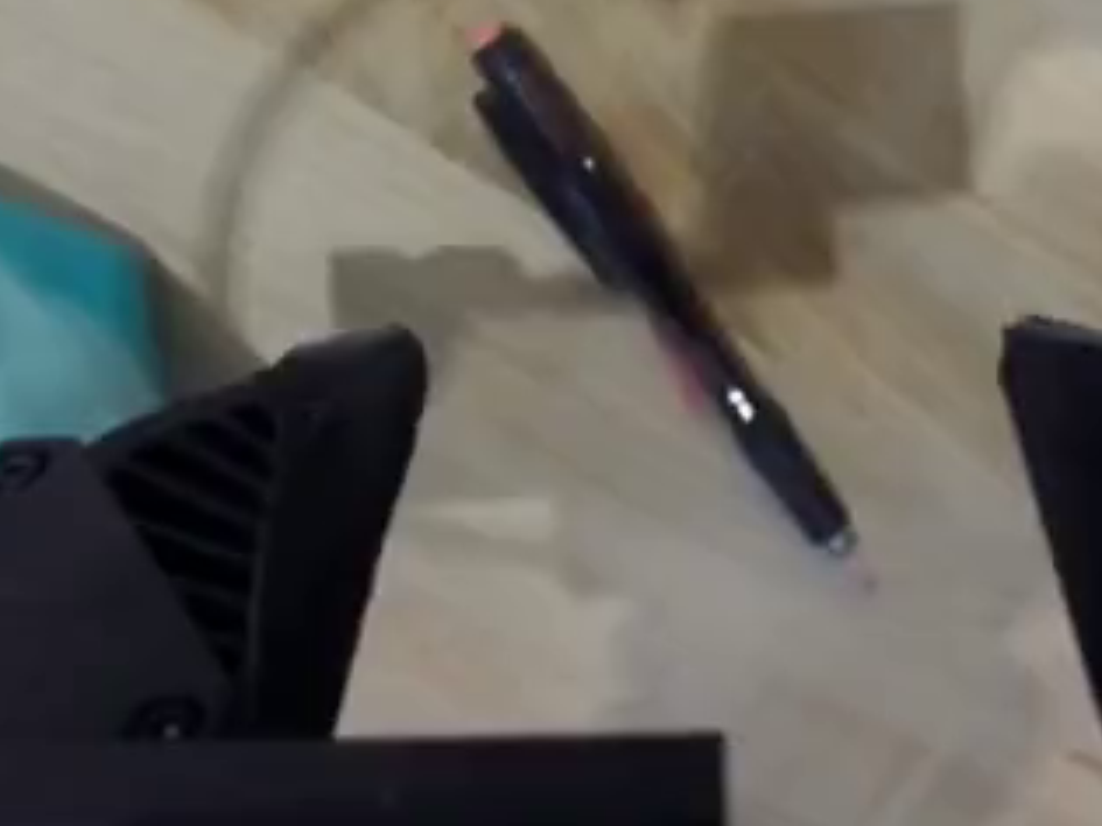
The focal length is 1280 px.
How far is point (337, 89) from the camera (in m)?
0.26
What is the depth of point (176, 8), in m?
0.25
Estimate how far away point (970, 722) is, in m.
0.30
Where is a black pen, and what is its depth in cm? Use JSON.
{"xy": [554, 145], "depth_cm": 25.1}
